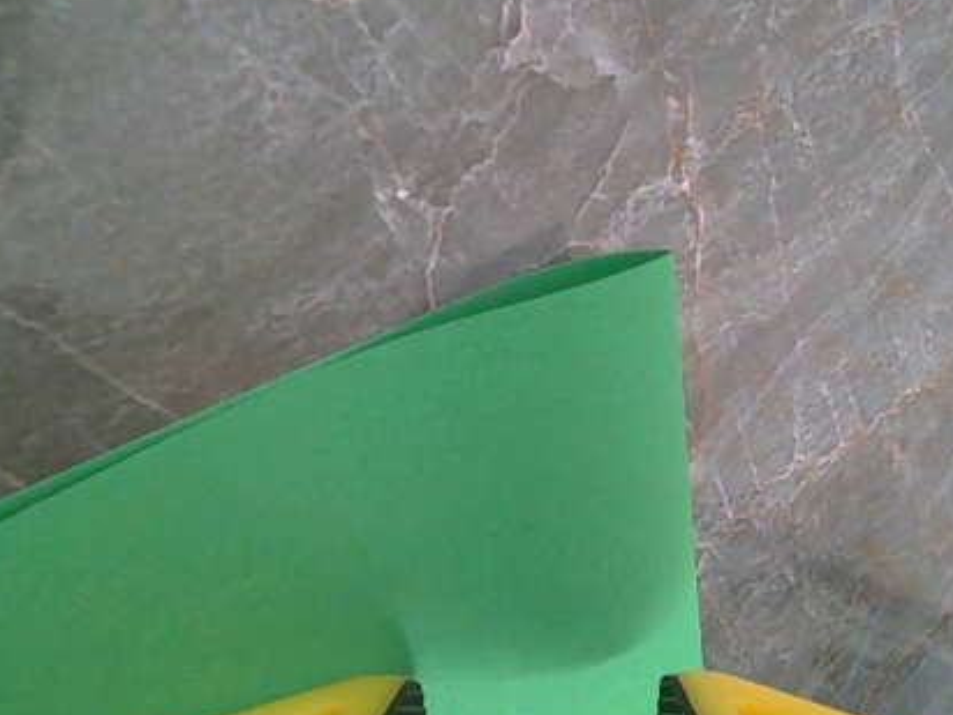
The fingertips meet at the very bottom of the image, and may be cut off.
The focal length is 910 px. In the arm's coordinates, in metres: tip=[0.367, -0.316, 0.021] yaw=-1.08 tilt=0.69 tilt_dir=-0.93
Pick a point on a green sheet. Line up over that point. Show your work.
Green sheet: at (449, 503)
Going straight down, the gripper lands at: (500, 680)
Offset right in the picture ≈ -0.006 m
Offset up in the picture ≈ 0.023 m
Picture right, in the arm's axes = (cos(yaw), sin(yaw)) = (cos(-1.08), sin(-1.08)) = (0.471, -0.882)
Picture up, in the arm's axes = (-sin(yaw), cos(yaw)) = (0.882, 0.471)
Move = offset right · picture right + offset up · picture up = -0.006 · (0.471, -0.882) + 0.023 · (0.882, 0.471) = (0.017, 0.016) m
New position = tip + move = (0.367, -0.316) + (0.017, 0.016) = (0.384, -0.300) m
Length of the move = √(0.017² + 0.016²) = 0.023 m
Already lined up (within 0.02 m)? 0.023 ≥ 0.02, so no
